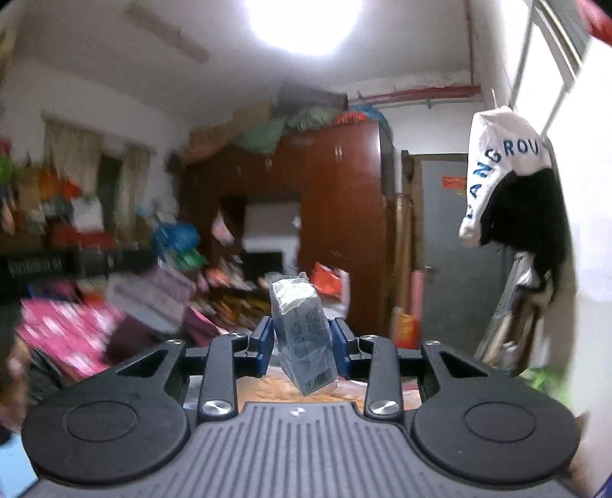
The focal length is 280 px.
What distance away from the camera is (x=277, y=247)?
3.30m

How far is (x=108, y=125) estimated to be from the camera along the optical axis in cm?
285.5

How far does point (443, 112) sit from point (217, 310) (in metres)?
3.18

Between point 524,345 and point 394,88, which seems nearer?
point 524,345

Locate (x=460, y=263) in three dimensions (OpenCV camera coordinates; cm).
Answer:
(136.8, 7.7, 220.9)

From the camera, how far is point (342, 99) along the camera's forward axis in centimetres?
271.1

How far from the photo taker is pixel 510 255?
2013 mm

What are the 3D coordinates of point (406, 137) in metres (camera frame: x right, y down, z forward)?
(1.084, -1.230, 2.693)

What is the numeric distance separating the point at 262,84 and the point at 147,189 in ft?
6.78

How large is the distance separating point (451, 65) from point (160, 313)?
126.60 inches

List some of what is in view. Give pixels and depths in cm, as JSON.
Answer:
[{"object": "similar grey-blue wrapped pack", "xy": [301, 333], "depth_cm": 12.2}, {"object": "brown wardrobe", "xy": [337, 214], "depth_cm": 246.3}]

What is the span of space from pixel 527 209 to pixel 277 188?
230.5cm

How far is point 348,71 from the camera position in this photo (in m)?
2.66

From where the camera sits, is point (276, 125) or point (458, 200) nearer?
point (458, 200)

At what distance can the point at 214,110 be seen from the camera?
358.3 centimetres

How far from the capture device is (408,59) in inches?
89.26

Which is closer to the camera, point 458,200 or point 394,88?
point 458,200

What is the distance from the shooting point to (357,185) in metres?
2.38
